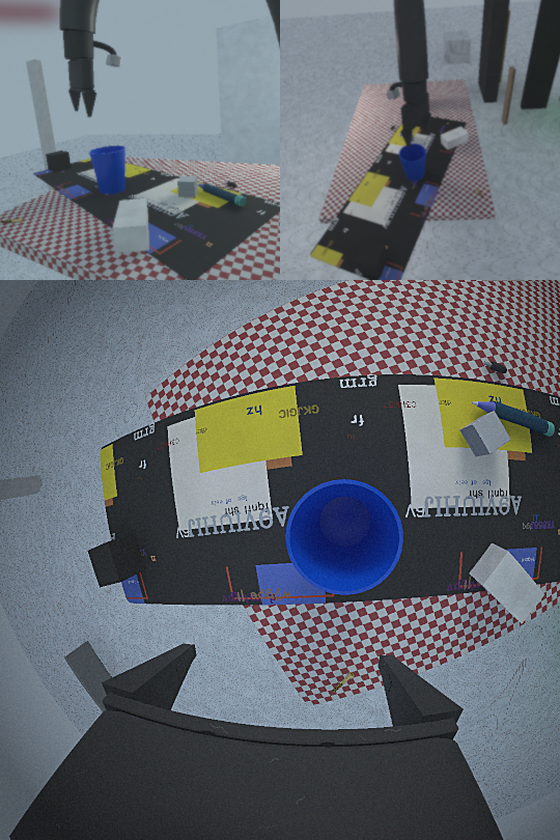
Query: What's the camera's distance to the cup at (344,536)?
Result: ~285 millimeters
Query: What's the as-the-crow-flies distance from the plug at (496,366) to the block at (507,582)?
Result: ~258 millimeters
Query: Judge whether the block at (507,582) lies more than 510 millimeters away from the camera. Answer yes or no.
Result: no
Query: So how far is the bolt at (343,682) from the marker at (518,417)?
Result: ~410 millimeters
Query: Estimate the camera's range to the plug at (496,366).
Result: ~174 millimeters
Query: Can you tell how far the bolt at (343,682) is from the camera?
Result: ~338 millimeters
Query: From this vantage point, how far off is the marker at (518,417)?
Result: ~179 millimeters
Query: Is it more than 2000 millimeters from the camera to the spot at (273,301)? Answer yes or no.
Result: no
